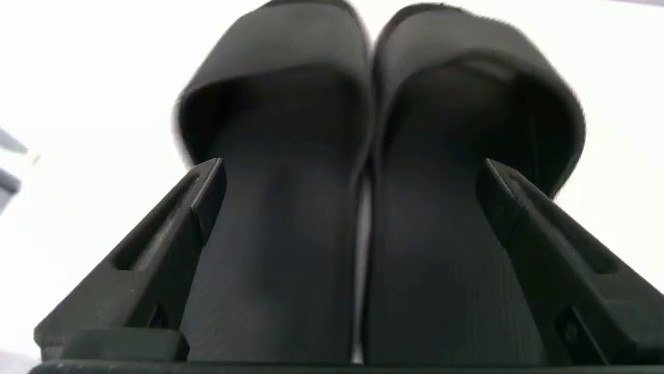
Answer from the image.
Relative to the camera, the surface at (x=60, y=100) sits at a depth of 191 millimetres.
The surface at (x=165, y=92) lies at roughly 191 millimetres from the camera.
